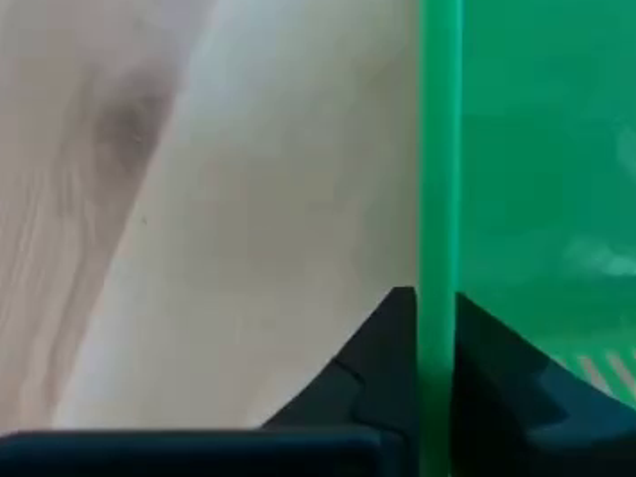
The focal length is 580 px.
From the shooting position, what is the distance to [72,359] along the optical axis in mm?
151

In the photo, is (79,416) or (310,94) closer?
(310,94)

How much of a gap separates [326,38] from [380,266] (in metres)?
0.054

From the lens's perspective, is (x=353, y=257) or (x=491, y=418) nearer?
(x=491, y=418)

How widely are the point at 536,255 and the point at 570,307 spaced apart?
1.7cm

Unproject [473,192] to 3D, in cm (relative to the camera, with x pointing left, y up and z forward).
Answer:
(-3.7, 1.1, 13.3)

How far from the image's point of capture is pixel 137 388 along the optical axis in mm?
153

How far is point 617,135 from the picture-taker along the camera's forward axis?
129mm

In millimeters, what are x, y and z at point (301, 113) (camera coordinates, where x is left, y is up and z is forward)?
(3, 28, 130)

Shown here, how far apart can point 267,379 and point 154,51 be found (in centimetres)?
8.3

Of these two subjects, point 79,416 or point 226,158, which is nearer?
point 226,158

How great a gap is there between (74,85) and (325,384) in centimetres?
9.6

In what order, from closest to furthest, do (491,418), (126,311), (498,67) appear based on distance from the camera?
(491,418) → (498,67) → (126,311)

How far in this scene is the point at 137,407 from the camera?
154 mm

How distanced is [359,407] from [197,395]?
9.8 cm

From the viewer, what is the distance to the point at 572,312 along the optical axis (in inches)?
5.58

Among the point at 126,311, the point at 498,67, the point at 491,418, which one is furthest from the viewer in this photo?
the point at 126,311

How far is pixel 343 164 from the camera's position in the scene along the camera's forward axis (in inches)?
5.25

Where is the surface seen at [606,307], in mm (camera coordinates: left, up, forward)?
(-73, -17, 141)

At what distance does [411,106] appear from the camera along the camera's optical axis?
5.07 inches

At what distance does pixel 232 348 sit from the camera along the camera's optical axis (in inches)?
5.84

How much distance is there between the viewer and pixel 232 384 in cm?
15.1

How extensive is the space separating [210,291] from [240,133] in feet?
0.129
